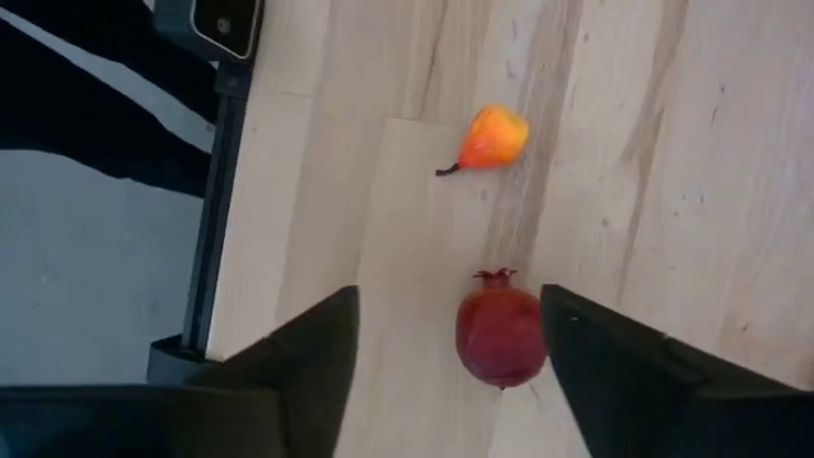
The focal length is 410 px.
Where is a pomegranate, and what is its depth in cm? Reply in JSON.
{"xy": [499, 328], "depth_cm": 18.0}
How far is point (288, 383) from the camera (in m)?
0.060
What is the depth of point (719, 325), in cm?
19.4
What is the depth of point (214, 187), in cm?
26.1
